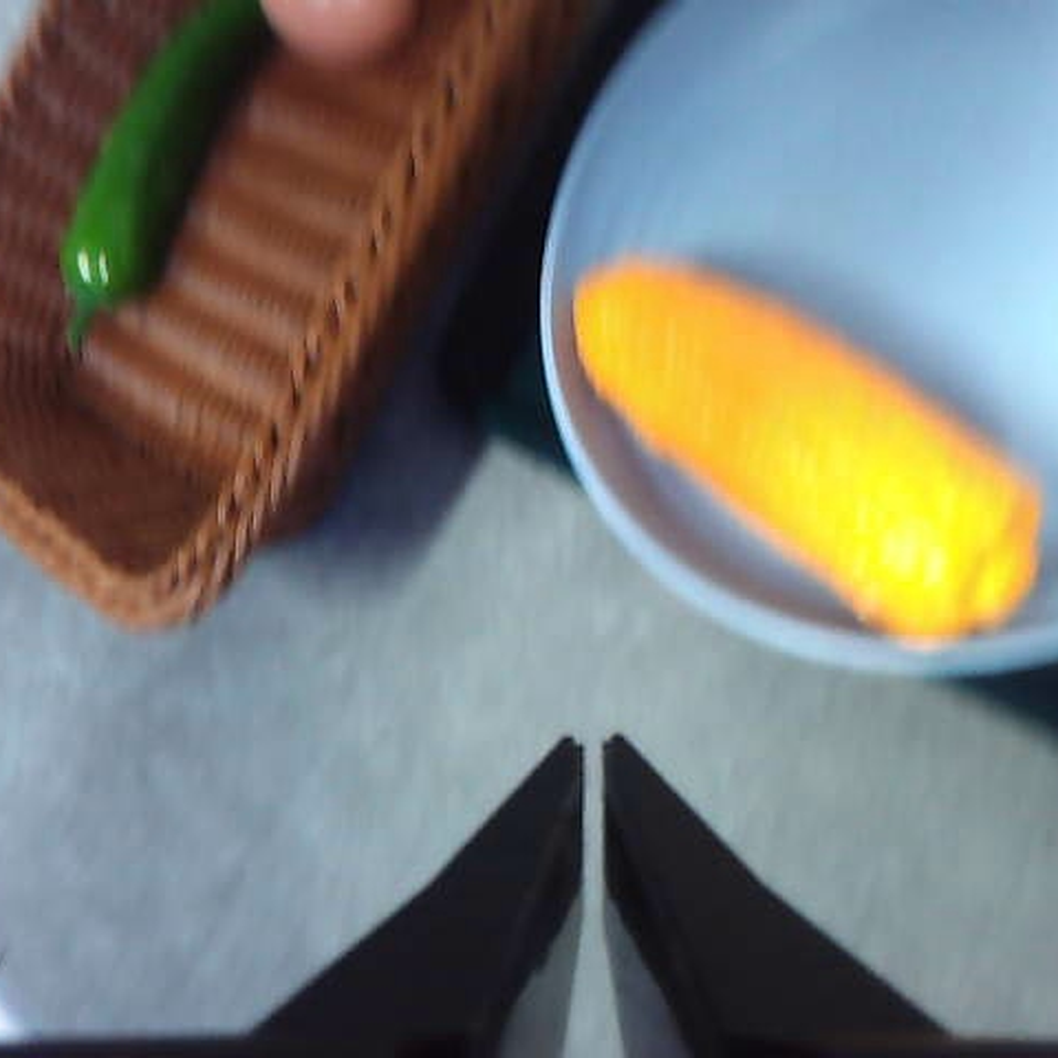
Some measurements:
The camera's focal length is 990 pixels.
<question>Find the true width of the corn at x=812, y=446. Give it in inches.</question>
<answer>1.9 in</answer>
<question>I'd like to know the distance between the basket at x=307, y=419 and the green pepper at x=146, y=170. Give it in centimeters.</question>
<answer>14.6 cm</answer>
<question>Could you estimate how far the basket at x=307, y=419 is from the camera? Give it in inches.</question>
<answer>10.4 in</answer>
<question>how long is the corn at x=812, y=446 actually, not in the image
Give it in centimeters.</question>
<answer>13.8 cm</answer>
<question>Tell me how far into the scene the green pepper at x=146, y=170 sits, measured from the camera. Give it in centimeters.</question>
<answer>34.5 cm</answer>
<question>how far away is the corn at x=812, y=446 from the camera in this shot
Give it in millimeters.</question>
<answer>220 mm</answer>
